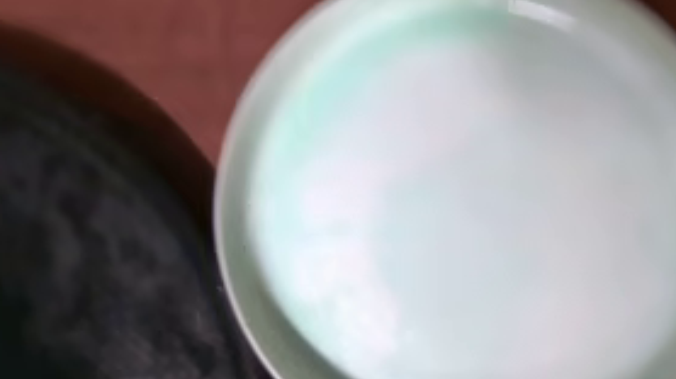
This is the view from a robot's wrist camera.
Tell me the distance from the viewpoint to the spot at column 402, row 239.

30.8 cm

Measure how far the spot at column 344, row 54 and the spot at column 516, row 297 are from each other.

11.4 cm

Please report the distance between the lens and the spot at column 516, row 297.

30.2 cm

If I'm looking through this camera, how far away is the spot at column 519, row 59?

30.5 cm

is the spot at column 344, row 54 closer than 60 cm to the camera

yes

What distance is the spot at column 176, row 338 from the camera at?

31.7 cm

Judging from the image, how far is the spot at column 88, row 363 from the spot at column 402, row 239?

13.9 cm

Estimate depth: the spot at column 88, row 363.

32.1 cm

